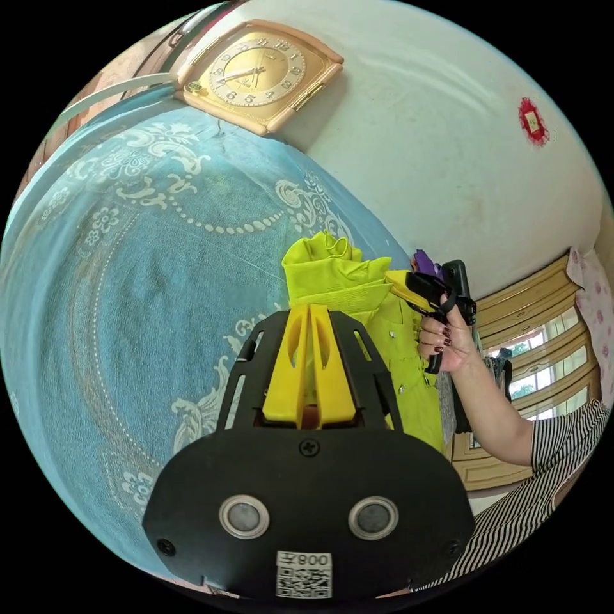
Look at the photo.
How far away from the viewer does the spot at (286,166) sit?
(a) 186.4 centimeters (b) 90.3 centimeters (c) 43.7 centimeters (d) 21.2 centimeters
(c) 43.7 centimeters
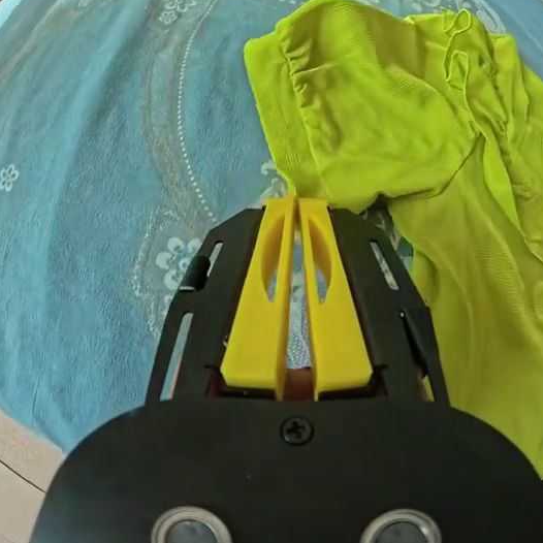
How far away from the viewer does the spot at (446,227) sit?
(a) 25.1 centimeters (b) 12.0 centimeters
(a) 25.1 centimeters
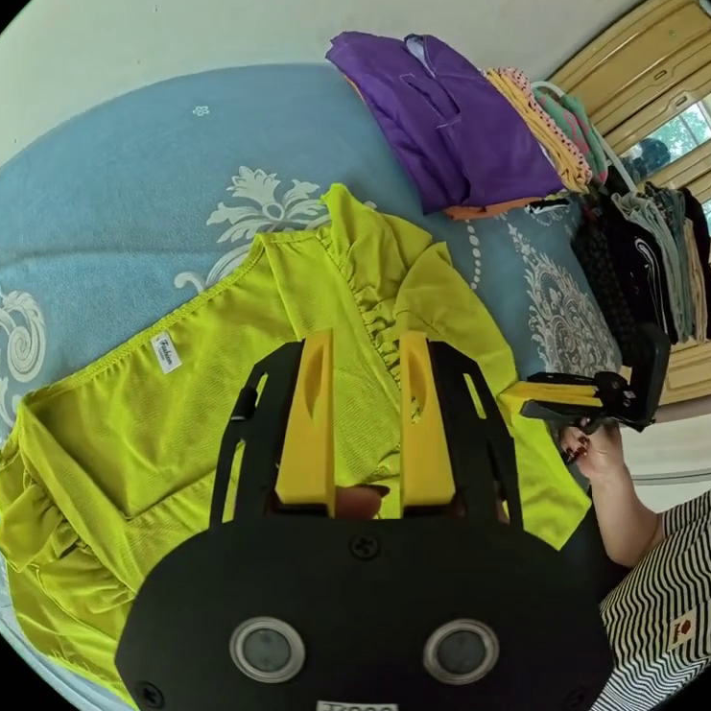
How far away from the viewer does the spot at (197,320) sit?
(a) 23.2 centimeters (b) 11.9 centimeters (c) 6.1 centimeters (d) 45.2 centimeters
(a) 23.2 centimeters
